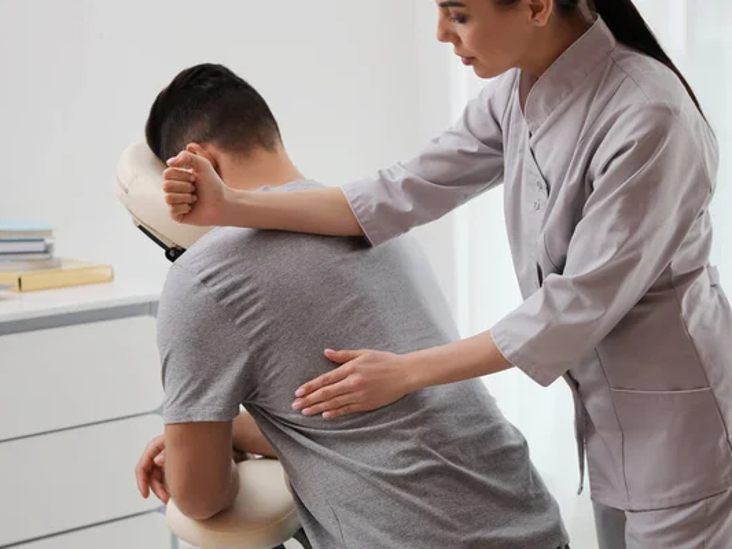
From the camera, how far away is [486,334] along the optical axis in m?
1.24

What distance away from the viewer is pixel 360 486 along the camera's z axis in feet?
4.38

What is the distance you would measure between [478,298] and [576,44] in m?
1.98

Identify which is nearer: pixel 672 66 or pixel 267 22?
pixel 672 66

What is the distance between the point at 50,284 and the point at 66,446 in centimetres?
39

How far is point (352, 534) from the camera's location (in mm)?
1343

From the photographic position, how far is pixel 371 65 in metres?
3.36

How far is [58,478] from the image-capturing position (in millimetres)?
2326

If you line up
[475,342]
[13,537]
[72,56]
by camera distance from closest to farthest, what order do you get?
[475,342]
[13,537]
[72,56]

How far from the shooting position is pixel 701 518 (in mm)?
1256

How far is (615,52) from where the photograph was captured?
1.27 m

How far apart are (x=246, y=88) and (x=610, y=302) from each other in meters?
0.66

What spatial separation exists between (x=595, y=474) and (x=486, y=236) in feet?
6.05

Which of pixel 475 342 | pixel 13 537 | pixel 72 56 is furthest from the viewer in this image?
pixel 72 56

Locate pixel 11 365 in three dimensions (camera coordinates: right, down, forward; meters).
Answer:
(-0.75, 0.19, 2.25)

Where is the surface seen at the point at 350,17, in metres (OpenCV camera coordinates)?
(-0.05, -0.79, 3.29)

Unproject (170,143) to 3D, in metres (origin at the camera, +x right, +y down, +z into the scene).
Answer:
(-0.29, -0.19, 1.59)

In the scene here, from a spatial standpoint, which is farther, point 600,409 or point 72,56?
point 72,56

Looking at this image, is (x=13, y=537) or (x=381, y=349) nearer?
(x=381, y=349)

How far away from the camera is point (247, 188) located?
1502 mm

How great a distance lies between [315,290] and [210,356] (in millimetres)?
153

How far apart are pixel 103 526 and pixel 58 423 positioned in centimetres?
26

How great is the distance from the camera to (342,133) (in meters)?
3.32
